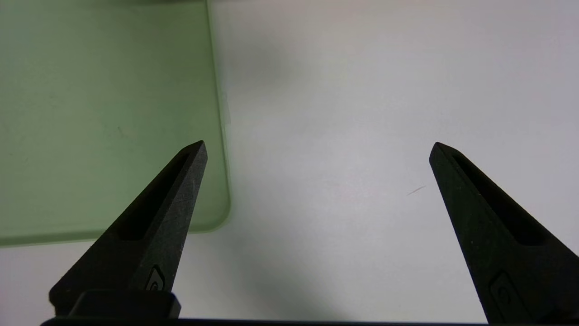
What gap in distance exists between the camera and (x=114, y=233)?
0.075m

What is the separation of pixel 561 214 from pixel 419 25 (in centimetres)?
27.2

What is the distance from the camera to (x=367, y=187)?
0.321 metres

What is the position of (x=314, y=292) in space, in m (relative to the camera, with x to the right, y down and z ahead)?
(0.027, 0.150, 0.346)

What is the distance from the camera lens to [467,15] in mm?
290

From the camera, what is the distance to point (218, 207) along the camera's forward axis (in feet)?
1.046

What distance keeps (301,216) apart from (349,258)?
7.6 cm

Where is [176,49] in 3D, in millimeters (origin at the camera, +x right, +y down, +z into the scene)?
(-113, -113, 285)

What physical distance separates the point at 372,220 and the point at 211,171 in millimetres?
184

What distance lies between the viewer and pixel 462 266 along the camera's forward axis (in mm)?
344

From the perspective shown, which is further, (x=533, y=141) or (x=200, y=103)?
(x=533, y=141)

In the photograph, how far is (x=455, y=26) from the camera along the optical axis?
291mm

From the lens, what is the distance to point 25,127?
0.968 ft

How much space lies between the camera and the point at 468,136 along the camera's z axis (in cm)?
31.3

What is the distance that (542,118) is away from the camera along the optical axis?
0.312m

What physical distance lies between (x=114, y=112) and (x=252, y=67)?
0.482 feet

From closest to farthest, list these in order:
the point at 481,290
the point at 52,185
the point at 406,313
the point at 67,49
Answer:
the point at 481,290 < the point at 67,49 < the point at 52,185 < the point at 406,313

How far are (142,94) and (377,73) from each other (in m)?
0.238

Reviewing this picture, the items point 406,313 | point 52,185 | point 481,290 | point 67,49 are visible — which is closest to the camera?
point 481,290

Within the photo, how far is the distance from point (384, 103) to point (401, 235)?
0.493 feet

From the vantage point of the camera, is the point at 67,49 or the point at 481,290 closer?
the point at 481,290

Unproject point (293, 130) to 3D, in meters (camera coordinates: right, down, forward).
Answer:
(0.002, -0.036, 0.306)
